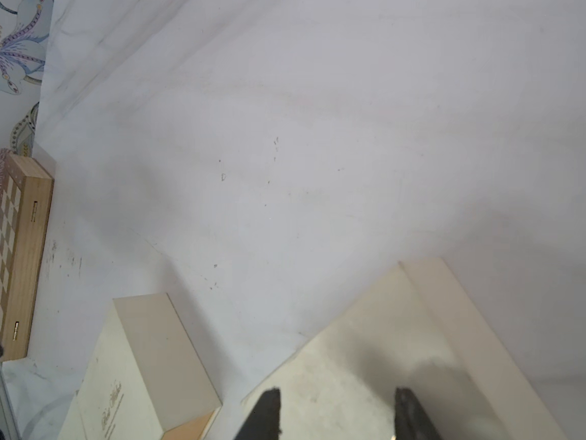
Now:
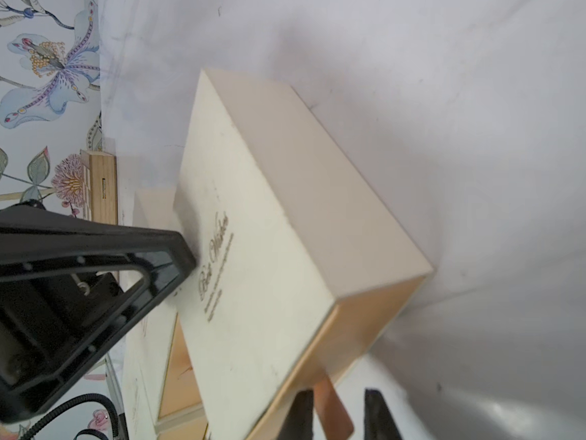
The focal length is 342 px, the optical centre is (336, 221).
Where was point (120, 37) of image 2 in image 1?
[84, 70]
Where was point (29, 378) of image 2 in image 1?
moved
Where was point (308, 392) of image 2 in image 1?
moved
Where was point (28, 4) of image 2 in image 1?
out of view
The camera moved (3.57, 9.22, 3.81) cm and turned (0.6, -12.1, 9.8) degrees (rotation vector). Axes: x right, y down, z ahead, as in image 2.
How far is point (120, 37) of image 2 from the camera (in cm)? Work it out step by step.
Match in image 1: (84, 70)
Lens distortion: small, but non-square pixels can throw off triangulation
Depth ~ 41.0 cm
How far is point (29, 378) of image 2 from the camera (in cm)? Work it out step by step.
Match in image 1: it moved, so can't triangulate
Depth ~ 11.3 cm
